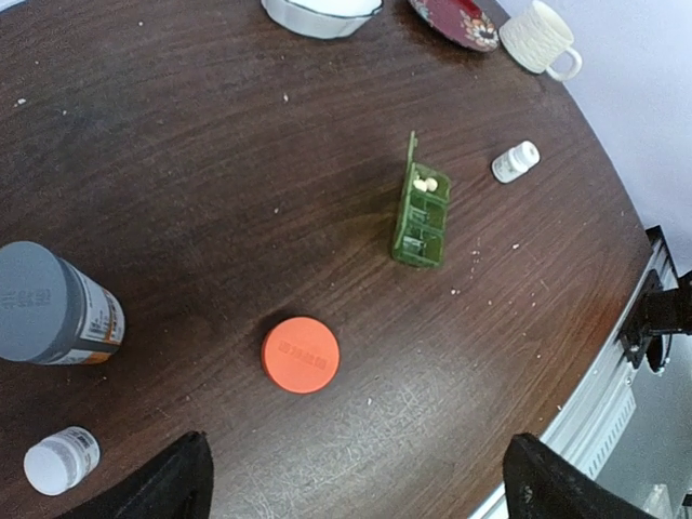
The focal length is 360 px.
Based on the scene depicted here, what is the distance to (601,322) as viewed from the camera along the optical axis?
39.9 centimetres

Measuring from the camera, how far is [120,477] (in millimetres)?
185

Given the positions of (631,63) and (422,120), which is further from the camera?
(631,63)

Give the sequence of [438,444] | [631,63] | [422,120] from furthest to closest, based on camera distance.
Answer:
[631,63], [422,120], [438,444]

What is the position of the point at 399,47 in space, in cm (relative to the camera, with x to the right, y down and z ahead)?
(5.2, -26.5, 37.5)

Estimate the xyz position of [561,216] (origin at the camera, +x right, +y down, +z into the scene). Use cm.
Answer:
(26.1, -6.9, 40.9)

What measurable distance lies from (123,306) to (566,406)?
0.433 meters

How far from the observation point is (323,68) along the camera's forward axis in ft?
1.063

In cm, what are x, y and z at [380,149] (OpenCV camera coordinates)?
(2.2, -11.2, 32.4)

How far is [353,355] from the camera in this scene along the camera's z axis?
0.882 ft

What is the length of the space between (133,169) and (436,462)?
33.8 centimetres

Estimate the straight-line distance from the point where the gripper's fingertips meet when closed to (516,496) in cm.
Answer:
4.6

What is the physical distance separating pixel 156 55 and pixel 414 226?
0.286 m

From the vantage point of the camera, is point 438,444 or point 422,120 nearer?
point 438,444

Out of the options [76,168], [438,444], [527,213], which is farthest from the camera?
[527,213]

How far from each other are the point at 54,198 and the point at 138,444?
0.625ft

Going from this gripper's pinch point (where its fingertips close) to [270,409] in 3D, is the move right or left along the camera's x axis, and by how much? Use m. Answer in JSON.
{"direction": "left", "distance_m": 0.060}

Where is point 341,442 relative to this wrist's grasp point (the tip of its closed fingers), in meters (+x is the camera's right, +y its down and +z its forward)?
(-0.012, 0.074, 0.156)

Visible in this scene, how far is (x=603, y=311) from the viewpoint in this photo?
1.330 ft

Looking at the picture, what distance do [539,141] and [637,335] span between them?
0.313 m

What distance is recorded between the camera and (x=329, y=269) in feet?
0.911

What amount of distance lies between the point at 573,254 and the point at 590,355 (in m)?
0.127

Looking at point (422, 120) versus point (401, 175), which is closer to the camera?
point (401, 175)

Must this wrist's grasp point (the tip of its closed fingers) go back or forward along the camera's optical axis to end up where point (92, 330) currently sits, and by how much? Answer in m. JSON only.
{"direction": "forward", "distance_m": 0.054}

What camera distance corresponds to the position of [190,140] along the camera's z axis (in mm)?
259

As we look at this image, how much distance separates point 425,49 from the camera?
1.287 ft

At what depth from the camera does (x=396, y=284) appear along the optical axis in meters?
0.296
